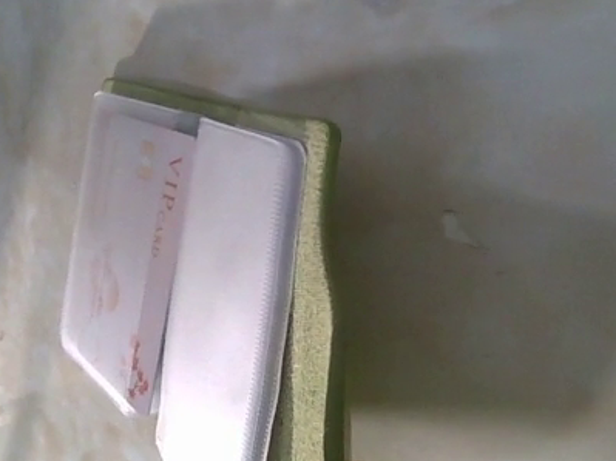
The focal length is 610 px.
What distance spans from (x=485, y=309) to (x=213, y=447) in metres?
0.07

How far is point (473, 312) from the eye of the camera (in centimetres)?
12.5

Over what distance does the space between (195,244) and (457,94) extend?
73mm

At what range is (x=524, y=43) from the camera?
12.0 centimetres

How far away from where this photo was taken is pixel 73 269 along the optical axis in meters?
0.22

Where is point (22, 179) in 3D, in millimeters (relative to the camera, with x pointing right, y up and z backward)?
(-134, 24, -290)

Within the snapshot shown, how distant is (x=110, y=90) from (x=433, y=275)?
0.497 ft

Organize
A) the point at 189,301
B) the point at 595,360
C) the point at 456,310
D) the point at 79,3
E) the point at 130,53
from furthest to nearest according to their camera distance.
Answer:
the point at 79,3, the point at 130,53, the point at 189,301, the point at 456,310, the point at 595,360

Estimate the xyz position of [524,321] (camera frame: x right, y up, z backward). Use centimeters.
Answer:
(4.3, -1.8, -11.7)

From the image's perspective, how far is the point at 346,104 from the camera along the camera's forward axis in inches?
5.95

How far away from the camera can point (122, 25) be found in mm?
226

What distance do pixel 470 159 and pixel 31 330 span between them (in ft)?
0.76

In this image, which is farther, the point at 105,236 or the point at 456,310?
the point at 105,236

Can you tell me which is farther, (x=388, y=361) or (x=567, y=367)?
(x=388, y=361)

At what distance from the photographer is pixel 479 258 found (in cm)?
12.5

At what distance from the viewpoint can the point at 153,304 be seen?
0.570ft

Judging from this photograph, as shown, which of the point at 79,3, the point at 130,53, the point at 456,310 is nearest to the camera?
the point at 456,310

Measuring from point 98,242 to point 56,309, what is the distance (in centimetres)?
7.7

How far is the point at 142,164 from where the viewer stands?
18.1cm

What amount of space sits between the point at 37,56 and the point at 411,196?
21.2 cm

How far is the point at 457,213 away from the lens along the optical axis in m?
0.13

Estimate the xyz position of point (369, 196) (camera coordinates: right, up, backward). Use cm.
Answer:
(1.5, 0.8, -14.5)

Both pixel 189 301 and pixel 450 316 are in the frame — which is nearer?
pixel 450 316
